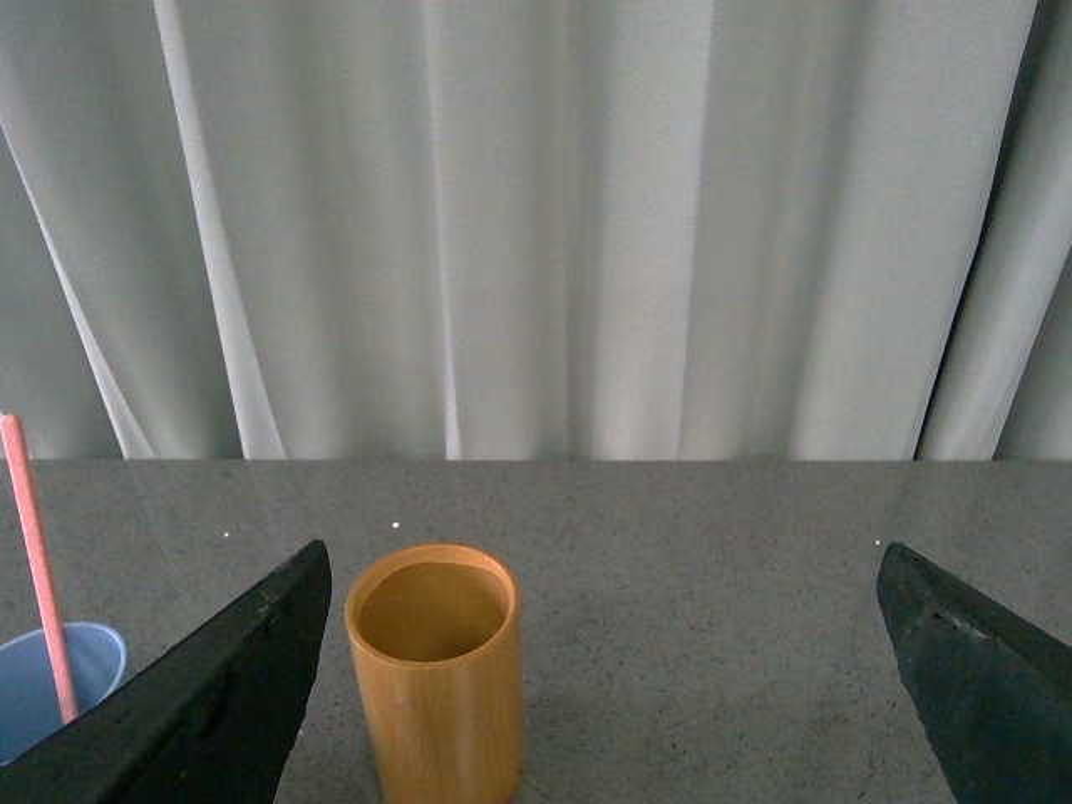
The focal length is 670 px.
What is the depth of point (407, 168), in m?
0.532
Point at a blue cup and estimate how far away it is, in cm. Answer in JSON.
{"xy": [46, 680], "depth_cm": 33.0}
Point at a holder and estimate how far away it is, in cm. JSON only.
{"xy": [432, 672], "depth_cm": 27.6}
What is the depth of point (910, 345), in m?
0.573
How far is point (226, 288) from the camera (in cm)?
54.2
